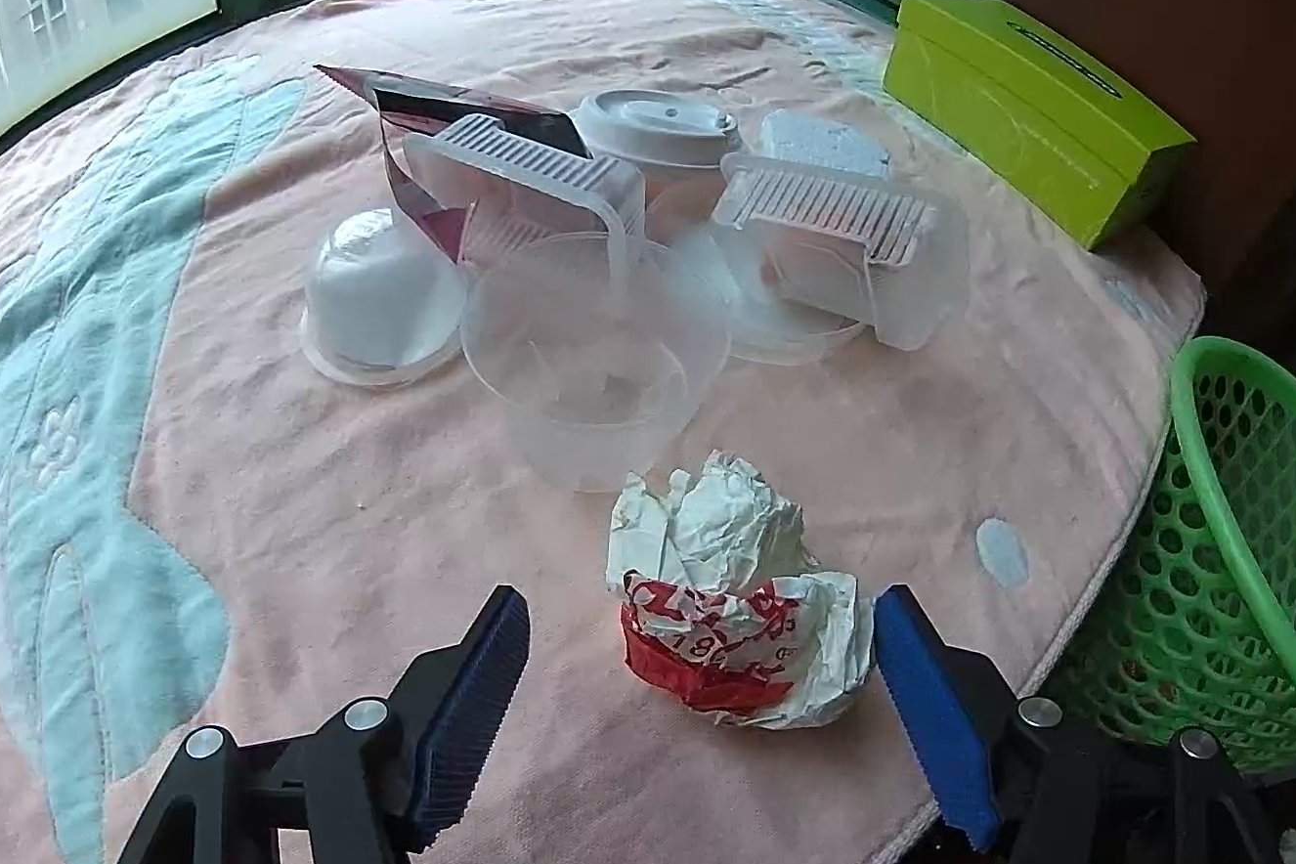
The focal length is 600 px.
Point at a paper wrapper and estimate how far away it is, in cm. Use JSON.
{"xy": [739, 625], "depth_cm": 10.7}
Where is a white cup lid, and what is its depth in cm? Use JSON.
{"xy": [647, 126], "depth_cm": 23.7}
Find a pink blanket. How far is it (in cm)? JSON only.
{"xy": [641, 859], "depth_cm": 11.5}
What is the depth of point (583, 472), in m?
0.17
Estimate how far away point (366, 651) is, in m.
0.13
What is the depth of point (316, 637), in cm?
12.7
